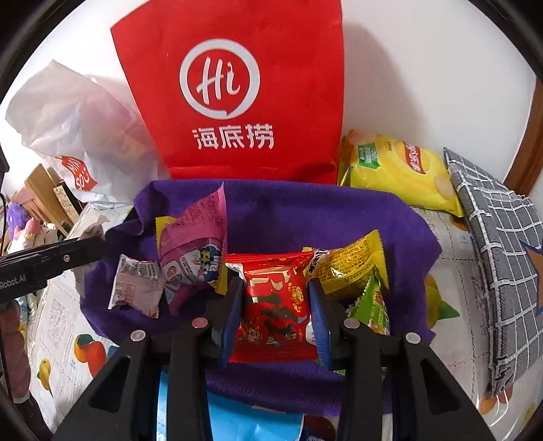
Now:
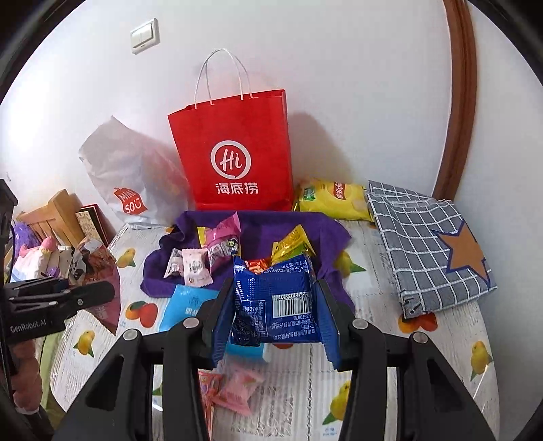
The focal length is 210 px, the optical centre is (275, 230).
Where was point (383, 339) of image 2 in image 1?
on the gripper
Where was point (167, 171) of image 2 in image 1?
[124, 121]
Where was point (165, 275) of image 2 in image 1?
[110, 306]
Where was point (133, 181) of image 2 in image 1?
[70, 145]
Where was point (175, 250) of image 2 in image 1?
[123, 259]
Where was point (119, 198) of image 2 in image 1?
[69, 170]
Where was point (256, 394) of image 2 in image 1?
out of view
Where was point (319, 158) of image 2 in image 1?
[378, 101]
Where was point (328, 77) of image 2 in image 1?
out of view
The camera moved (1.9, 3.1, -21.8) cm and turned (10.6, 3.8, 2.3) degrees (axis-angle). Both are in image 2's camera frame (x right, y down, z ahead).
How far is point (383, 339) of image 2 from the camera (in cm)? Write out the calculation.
In image 1: it moves with the camera, so can't triangulate
Depth ≈ 6.3 cm
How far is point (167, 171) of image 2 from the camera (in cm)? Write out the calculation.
In image 1: (124, 121)
Lens distortion: too large to triangulate
Depth ≈ 44.3 cm
